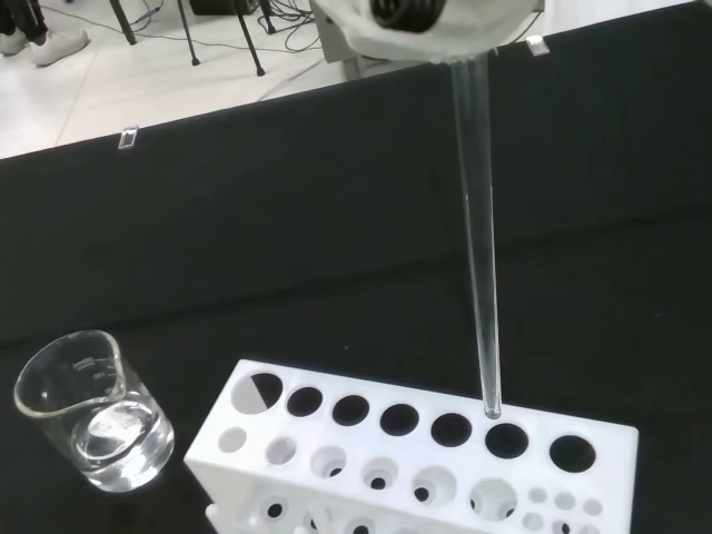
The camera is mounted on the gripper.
[request] How far is the spot at pixel x=241, y=205 from me, looking through this camera, in millimetres? Leave out the unit.
[reply] 693
[request] How far is the spot at pixel x=422, y=183 from me, looking through this camera, in millimetres? Leave out the unit.
[reply] 661
[request] How far is the spot at pixel x=144, y=78 from me, looking through this camera, in millimetres? Leave out the unit.
[reply] 2852
[request] How far is the spot at pixel x=609, y=181 from me, looking through this camera, in millimetres? Leave out the unit.
[reply] 609
[request] How far is the spot at pixel x=289, y=463 from me, looking through this camera, in millimetres? Leave out the unit.
[reply] 362
